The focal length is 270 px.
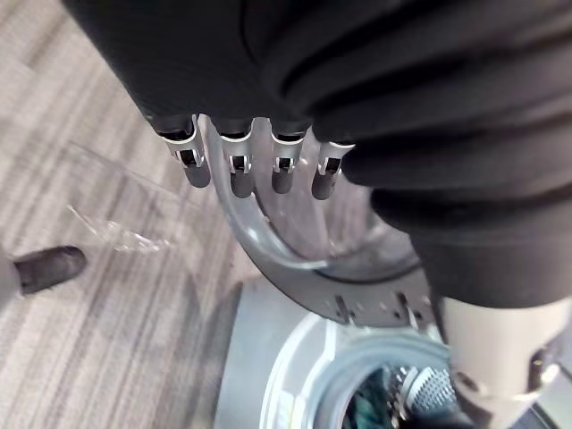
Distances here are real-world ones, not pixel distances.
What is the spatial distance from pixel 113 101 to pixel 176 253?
369mm

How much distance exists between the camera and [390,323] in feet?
1.118

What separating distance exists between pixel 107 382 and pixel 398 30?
2.139 feet

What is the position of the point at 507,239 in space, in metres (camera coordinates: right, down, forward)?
(0.056, 0.004, 0.070)

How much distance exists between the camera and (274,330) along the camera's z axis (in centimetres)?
55.3

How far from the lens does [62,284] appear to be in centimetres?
47.9

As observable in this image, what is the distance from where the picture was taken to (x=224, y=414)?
59.3 cm

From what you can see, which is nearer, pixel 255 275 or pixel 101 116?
pixel 101 116

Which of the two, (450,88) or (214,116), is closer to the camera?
(450,88)

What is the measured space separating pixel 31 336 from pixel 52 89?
1.534 ft

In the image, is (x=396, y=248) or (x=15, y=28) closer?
(x=396, y=248)

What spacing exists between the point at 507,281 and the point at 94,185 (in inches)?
26.16

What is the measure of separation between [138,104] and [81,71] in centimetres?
70.0

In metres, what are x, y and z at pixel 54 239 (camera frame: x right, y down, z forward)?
(-0.432, 0.030, 0.487)

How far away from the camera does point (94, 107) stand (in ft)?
1.898

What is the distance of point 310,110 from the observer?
0.066m

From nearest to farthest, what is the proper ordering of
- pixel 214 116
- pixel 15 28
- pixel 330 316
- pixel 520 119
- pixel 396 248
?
pixel 520 119, pixel 214 116, pixel 396 248, pixel 330 316, pixel 15 28

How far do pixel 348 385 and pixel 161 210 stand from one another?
520mm

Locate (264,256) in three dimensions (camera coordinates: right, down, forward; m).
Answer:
(-0.047, 0.056, 0.437)

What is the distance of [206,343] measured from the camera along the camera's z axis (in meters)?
0.617

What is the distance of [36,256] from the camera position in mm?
465

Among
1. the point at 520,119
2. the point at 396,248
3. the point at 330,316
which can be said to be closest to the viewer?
the point at 520,119

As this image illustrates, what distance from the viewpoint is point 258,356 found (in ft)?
1.855
